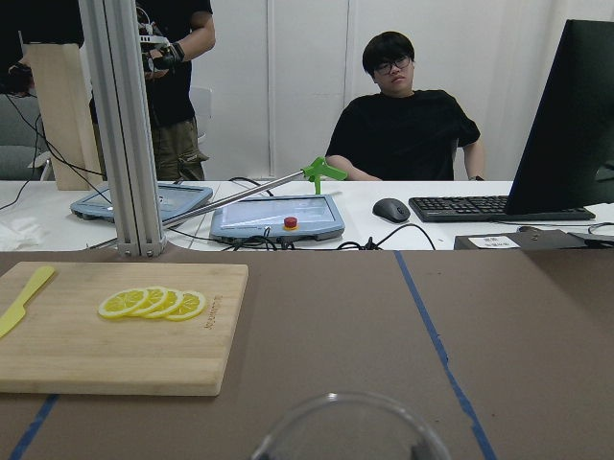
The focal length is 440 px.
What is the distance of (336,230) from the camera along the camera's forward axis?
0.988m

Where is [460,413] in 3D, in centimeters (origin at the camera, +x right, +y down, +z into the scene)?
(14.2, 17.3, 41.4)

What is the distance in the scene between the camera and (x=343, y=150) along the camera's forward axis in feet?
6.074

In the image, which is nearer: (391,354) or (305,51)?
(391,354)

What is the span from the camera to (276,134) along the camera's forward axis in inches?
101.32

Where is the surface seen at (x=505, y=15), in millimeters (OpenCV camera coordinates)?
(1062, -1149, 2385)

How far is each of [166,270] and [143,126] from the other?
201 millimetres

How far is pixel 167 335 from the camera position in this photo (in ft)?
1.594

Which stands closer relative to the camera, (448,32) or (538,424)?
(538,424)

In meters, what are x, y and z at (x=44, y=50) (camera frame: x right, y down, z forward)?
(-0.681, -0.462, 1.143)

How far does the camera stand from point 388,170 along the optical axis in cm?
177.4

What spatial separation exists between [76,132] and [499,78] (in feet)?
7.168

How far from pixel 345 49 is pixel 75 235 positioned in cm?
186.5

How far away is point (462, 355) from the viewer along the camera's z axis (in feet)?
1.611

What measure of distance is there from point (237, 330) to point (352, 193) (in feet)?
2.721

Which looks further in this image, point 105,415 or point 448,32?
point 448,32

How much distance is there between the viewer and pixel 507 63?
2370 millimetres

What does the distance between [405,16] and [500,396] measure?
2.341 metres

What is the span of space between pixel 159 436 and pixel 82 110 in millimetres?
1130

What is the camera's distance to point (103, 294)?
1.834 feet

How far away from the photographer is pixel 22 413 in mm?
405

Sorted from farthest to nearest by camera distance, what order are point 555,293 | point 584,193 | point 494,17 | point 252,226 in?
point 494,17, point 252,226, point 584,193, point 555,293

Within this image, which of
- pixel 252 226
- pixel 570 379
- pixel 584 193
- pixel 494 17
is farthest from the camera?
pixel 494 17
